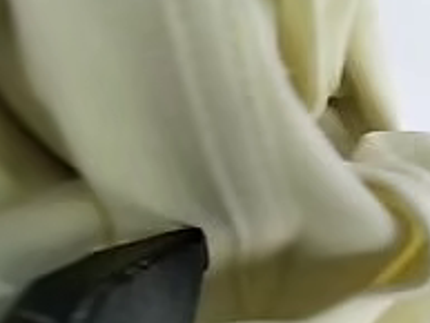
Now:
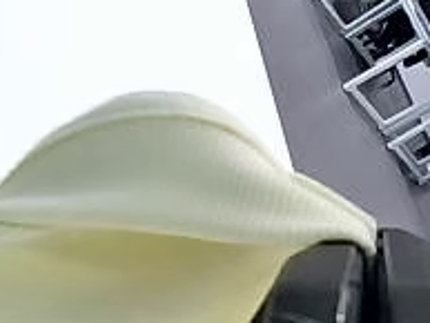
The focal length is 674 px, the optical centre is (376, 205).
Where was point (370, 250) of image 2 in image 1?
on the gripper
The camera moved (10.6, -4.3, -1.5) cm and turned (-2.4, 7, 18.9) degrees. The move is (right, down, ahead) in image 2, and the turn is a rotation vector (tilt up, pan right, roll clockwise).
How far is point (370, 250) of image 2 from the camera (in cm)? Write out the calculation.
Match in image 1: it moves with the camera, so can't triangulate
Depth by eye ≈ 9.4 cm
